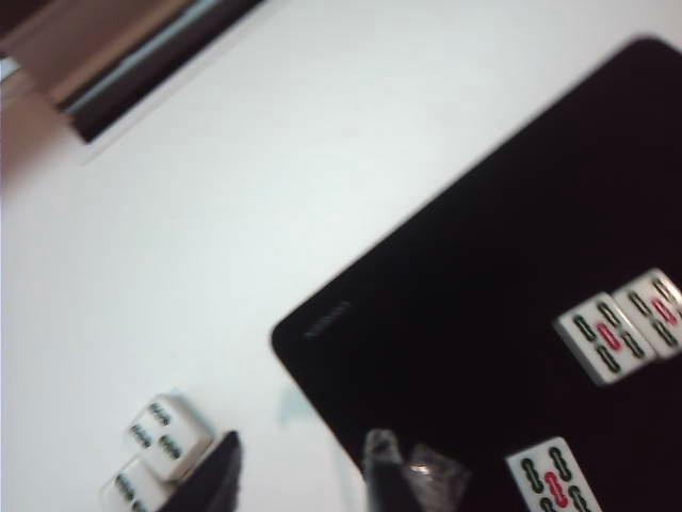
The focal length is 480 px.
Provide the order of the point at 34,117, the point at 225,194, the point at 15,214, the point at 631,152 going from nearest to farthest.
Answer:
the point at 631,152 < the point at 225,194 < the point at 15,214 < the point at 34,117

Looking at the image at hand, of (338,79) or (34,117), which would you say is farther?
(34,117)

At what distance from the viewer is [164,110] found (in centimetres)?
42.8

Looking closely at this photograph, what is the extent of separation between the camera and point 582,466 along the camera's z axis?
0.894 ft

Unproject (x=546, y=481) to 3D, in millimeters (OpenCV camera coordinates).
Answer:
(105, 120, 260)

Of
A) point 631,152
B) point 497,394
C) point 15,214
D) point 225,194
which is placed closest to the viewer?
point 497,394

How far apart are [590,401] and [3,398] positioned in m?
0.401

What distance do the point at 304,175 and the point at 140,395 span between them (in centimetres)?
19.8

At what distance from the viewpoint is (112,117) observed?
1.427ft

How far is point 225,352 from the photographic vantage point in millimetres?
337

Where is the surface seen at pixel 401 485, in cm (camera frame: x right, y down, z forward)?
(0.8, 3.7, 8.0)

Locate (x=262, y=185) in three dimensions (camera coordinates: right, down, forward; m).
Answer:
(-0.069, -0.057, 0.382)

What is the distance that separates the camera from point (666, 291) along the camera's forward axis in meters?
0.279

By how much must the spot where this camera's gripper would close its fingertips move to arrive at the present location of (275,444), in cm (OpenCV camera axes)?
(-3.8, 8.1, 21.4)

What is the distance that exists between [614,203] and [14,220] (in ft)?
1.540

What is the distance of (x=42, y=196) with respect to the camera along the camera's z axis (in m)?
0.416

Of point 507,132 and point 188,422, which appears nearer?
point 188,422

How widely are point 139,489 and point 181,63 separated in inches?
13.88

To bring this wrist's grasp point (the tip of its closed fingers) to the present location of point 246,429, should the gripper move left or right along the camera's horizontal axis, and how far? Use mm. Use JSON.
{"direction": "left", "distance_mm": 58}

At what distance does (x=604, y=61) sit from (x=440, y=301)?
226mm

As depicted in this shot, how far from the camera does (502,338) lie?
0.305m

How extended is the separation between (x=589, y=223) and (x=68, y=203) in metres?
0.405

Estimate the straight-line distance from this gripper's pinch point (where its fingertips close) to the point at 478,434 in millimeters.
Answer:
222

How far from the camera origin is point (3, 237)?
0.407m

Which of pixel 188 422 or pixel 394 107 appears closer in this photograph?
pixel 188 422

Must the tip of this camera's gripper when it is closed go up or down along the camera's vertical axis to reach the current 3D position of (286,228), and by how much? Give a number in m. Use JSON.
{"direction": "up", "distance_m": 0.059}

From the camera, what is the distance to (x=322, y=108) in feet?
1.311
